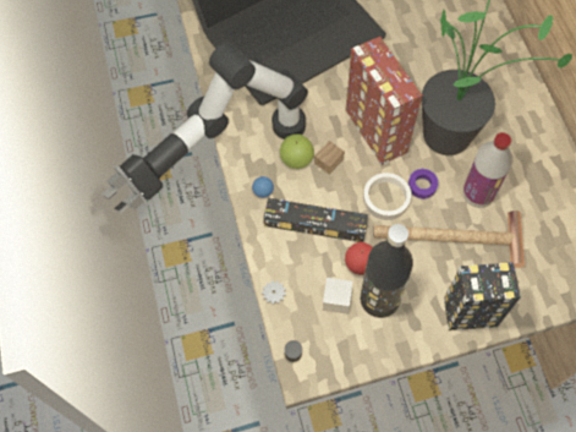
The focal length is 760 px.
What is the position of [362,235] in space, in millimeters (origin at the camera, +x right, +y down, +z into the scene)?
(141, 37, 1435)

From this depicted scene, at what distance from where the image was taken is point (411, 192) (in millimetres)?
1505

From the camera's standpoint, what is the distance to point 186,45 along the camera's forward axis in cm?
267.1

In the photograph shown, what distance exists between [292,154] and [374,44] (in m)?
0.263

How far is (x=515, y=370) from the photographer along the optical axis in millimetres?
2168

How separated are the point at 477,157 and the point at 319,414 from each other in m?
1.031

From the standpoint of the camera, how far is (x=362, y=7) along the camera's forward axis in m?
1.697

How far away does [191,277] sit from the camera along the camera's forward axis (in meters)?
2.308

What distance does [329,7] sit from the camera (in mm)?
1698

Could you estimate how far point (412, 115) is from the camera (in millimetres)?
1412

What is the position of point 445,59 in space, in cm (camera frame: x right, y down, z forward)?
(34.6, -34.4, 164.9)

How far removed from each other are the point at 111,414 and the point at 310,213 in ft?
1.684

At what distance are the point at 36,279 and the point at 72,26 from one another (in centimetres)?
116.5

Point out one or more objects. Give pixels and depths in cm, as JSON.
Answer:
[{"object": "ball", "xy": [262, 186], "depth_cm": 147.6}, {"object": "box", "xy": [316, 219], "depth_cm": 144.5}, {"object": "bottle", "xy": [488, 171], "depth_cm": 136.6}]

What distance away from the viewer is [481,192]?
1437mm
